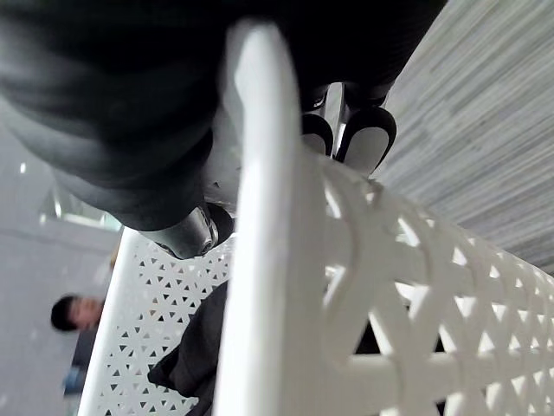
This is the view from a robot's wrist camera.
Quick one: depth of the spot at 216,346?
164 mm

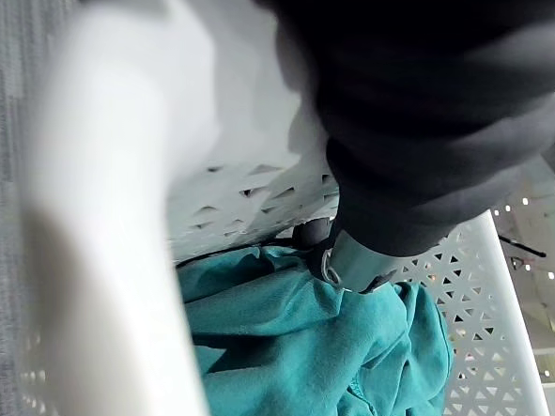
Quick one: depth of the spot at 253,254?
136 mm

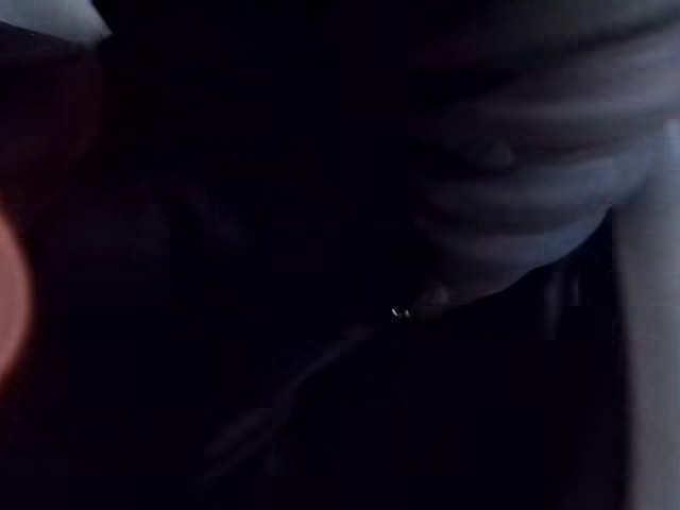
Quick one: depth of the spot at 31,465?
63 mm

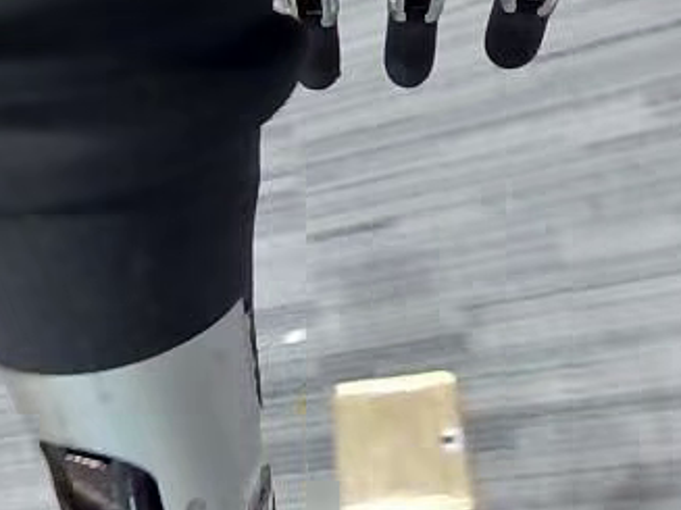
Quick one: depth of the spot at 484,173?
639 mm

